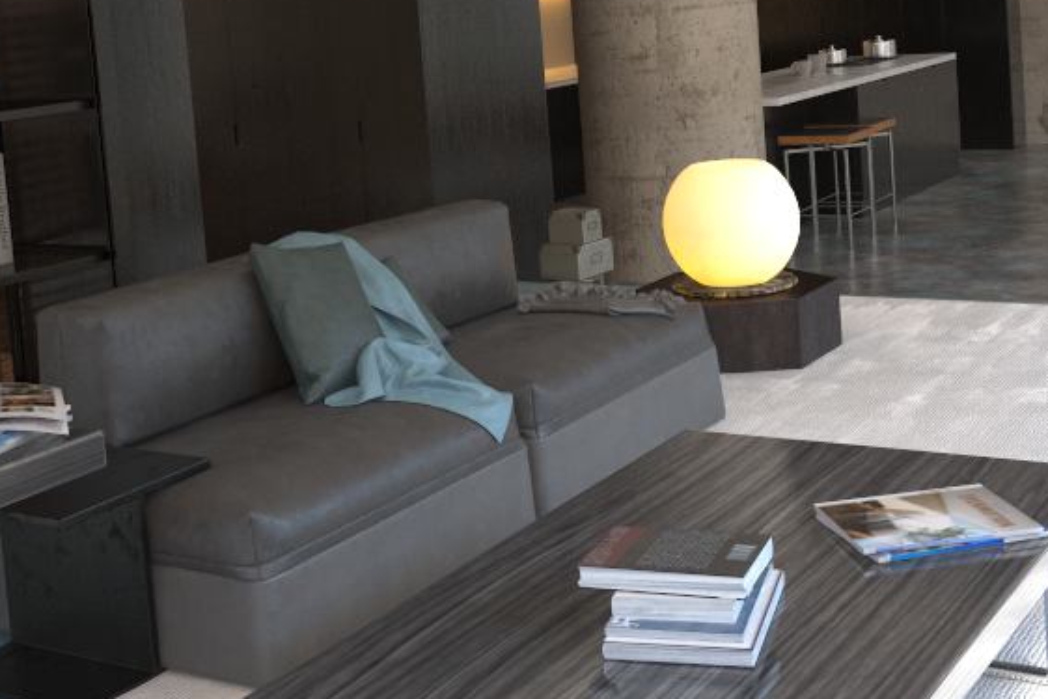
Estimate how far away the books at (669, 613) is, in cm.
258.0
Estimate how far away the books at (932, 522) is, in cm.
291.3
